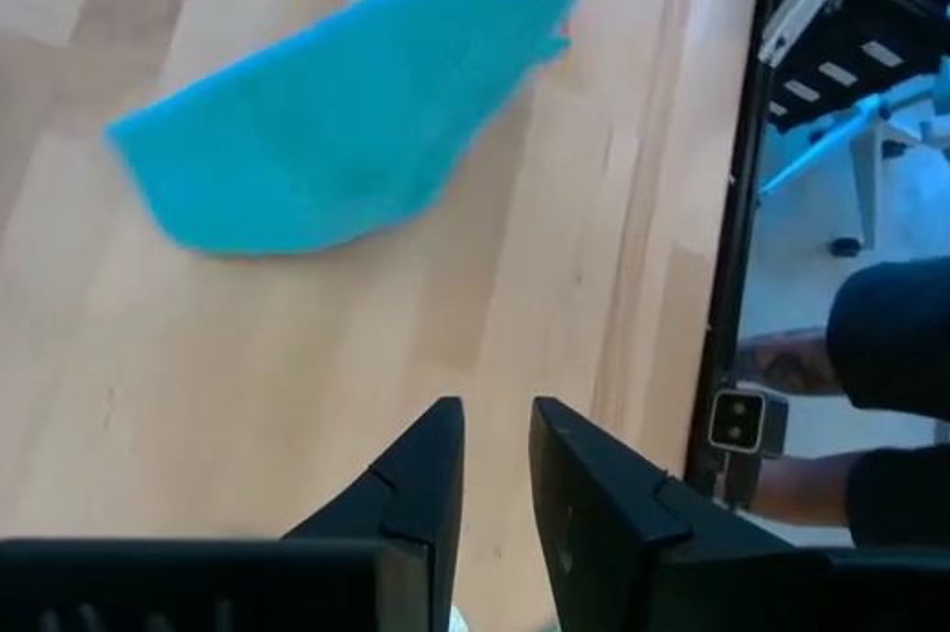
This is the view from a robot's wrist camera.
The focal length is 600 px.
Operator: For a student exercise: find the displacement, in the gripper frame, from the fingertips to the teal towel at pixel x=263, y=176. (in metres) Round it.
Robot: 0.11 metres to the left, 0.02 metres up, 0.24 metres forward.
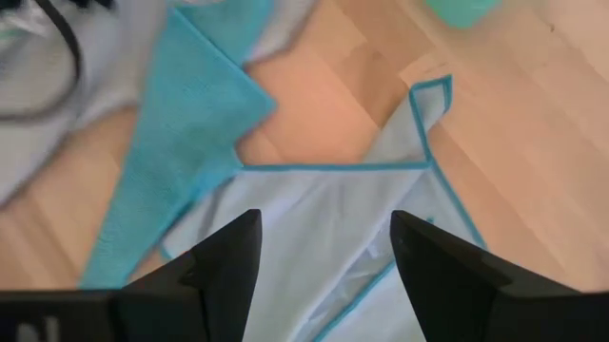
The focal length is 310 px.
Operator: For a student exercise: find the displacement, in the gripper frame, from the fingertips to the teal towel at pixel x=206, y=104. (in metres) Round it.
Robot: 0.11 metres to the left, 0.01 metres up, 0.23 metres forward.
